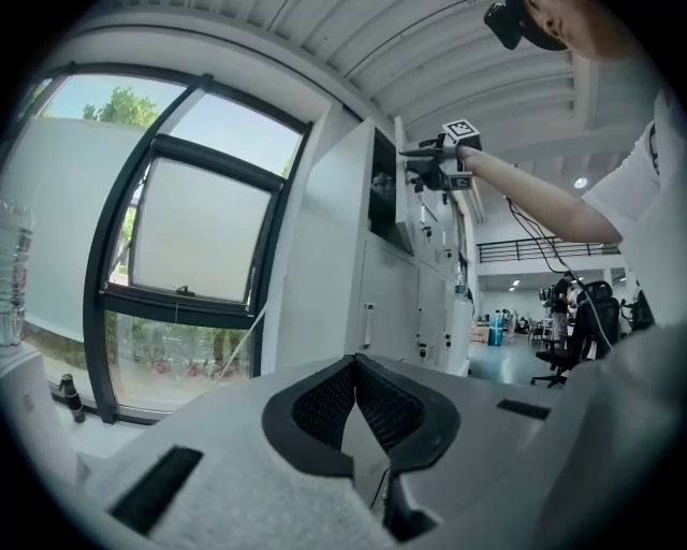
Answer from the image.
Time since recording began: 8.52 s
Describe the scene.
A fisheye view shows a bright indoor workspace with large dark-framed windows on the left and pale cabinets in the middle. A person in a white shirt on the right reaches toward an open cabinet with a device at their hand. Black gripper jaws fill the bottom foreground, and office chairs and another person are in the background.
Report the depth value at the locker at column 321, row 270. In millimeters, please. Number only.
451
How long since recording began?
8.52 s
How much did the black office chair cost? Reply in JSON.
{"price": null, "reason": "can't tell from the photo"}
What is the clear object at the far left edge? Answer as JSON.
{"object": "large plastic water bottle"}
